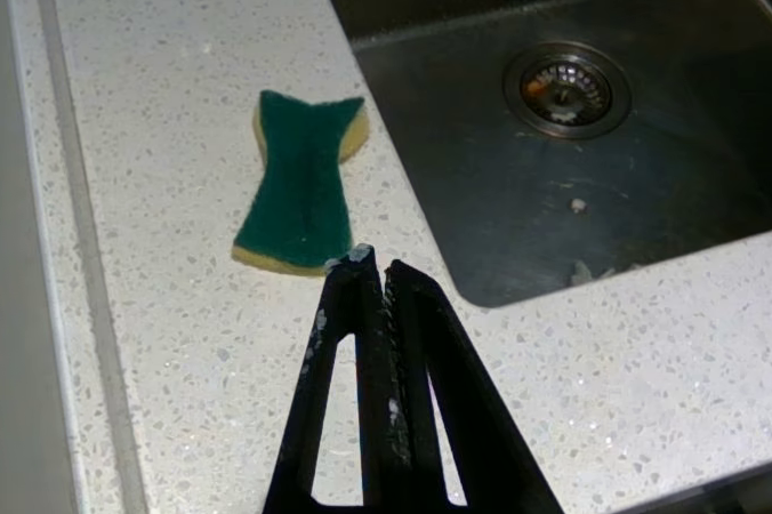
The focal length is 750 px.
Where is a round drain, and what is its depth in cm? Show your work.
Pixel: (569, 97)
Edges: (505, 90), (628, 90)
Apparent span = 628 - 505 = 123 px
True span ≈ 11.1 cm
Distance = focal length * true span / apparent span = 750 * 11.1 / 123 = 67.7 cm
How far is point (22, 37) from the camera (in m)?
0.401
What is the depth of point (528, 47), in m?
0.698
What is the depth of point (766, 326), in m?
0.323
